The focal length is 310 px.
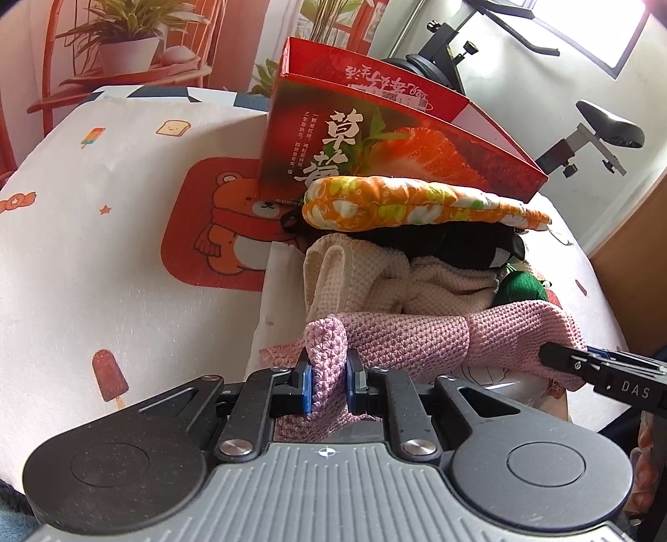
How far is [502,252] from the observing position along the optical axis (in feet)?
0.81

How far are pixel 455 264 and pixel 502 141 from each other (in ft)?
0.81

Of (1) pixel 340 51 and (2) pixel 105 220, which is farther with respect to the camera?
(1) pixel 340 51

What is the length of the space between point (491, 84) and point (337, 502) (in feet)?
4.75

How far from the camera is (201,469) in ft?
0.16

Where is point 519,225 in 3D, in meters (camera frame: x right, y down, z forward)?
(0.152, -0.044, 0.210)

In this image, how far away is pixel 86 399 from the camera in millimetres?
147

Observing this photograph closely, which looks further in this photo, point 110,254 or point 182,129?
point 182,129

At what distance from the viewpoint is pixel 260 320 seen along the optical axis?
22.1 centimetres

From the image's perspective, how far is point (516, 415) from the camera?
2.56 inches

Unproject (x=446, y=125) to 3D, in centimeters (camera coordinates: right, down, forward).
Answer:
(10.3, -13.6, 23.3)

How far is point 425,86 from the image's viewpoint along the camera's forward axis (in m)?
0.39

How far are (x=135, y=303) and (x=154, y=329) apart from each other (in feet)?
0.09

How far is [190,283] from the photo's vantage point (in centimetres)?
22.4

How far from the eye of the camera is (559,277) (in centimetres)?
41.1

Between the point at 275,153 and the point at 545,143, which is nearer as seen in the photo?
the point at 275,153

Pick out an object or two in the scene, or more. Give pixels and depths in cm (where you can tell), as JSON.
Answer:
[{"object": "red strawberry box", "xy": [375, 146], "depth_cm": 25.0}, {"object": "potted plant", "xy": [125, 46]}, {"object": "cream knit", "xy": [359, 279], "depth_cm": 18.2}, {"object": "pink knitted cloth", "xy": [409, 338], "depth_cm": 16.6}, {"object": "white cartoon-print cover", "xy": [104, 234], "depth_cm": 22.0}, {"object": "orange floral mitt", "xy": [417, 204], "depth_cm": 16.1}]

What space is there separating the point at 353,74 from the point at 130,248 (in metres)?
0.37
